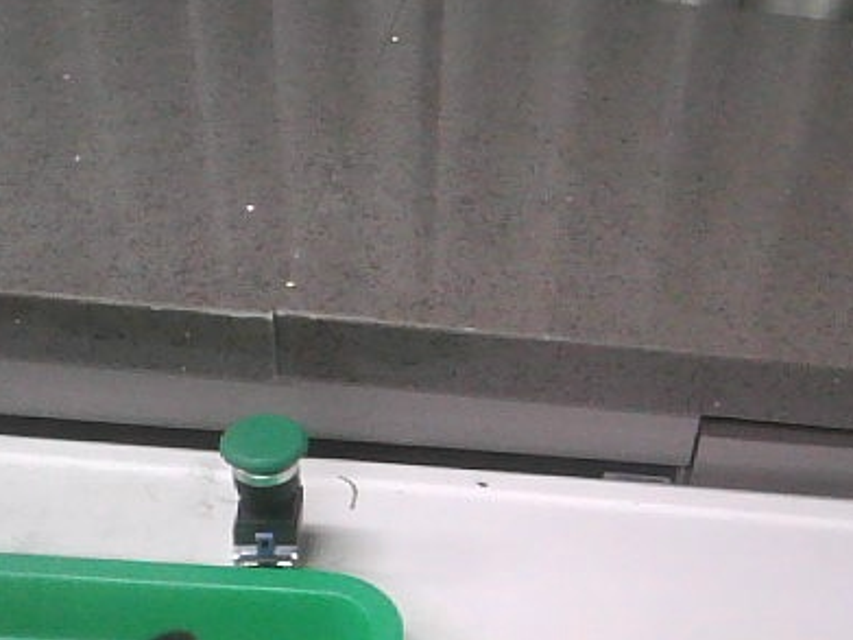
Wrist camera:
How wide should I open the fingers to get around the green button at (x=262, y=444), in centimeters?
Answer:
roughly 3.7 cm
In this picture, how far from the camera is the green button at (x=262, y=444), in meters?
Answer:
roughly 0.484 m
